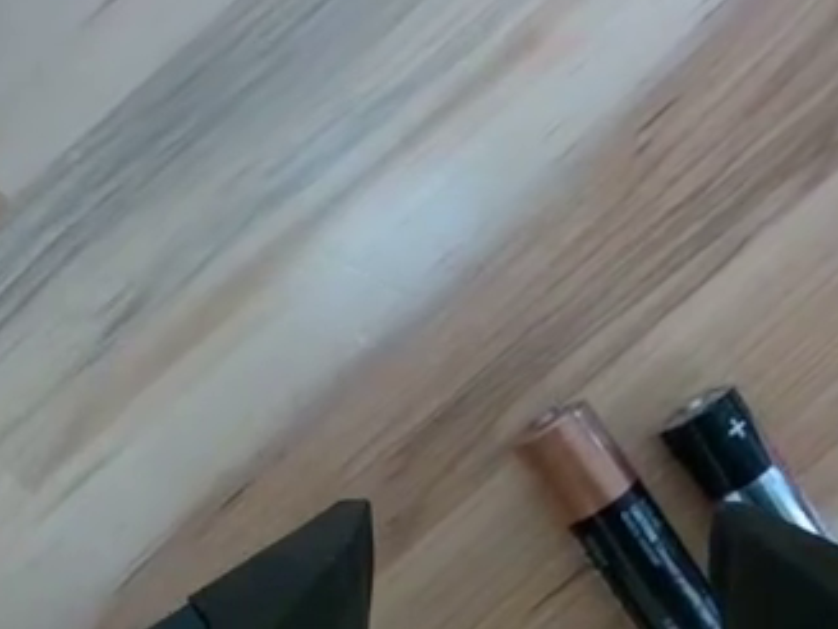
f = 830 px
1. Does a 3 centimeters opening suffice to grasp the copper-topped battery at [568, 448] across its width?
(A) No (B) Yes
B
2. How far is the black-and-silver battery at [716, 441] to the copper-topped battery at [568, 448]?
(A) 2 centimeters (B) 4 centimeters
A
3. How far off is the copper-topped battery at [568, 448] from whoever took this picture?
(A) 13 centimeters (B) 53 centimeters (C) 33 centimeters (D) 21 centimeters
A
